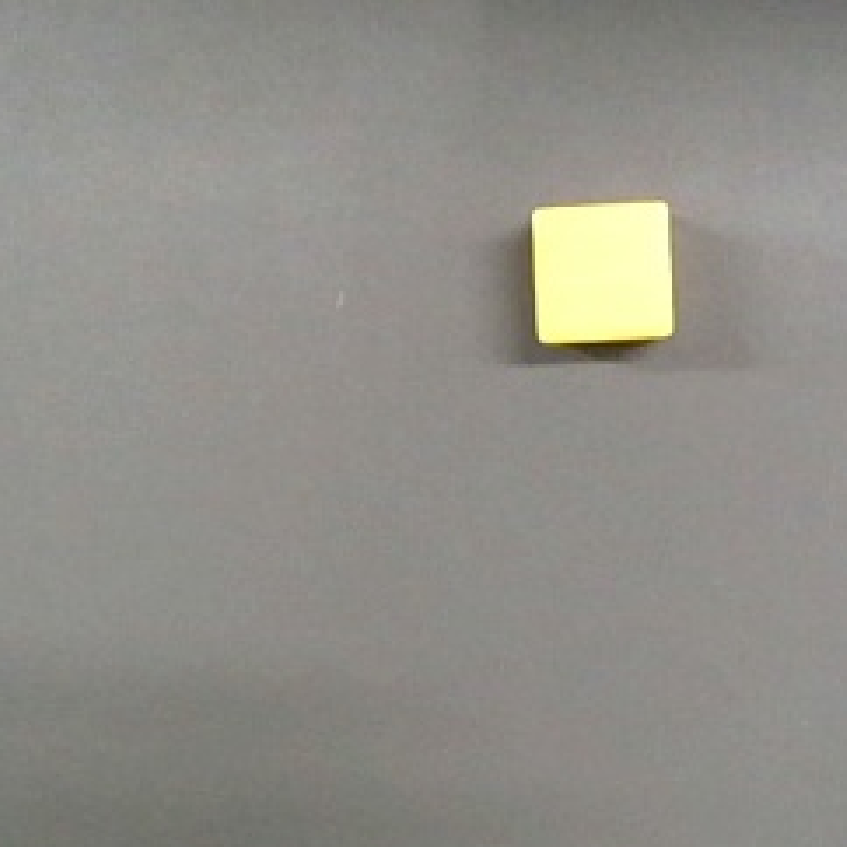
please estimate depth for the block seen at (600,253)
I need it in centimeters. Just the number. 49.7
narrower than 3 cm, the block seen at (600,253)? no
